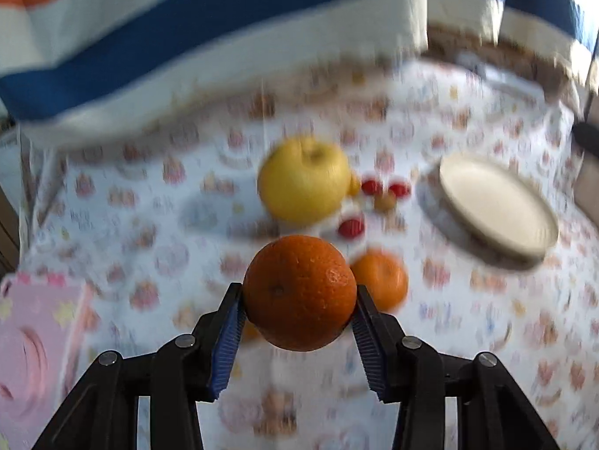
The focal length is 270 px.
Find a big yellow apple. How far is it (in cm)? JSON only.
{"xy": [304, 175], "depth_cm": 22.3}
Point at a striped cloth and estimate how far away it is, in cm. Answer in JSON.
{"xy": [236, 16], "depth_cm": 16.6}
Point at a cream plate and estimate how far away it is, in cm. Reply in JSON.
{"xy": [492, 199], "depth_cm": 29.4}
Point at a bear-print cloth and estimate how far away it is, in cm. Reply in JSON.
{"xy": [160, 217], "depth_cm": 28.1}
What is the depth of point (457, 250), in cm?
24.2
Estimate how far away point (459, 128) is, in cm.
30.9
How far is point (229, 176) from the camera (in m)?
0.315
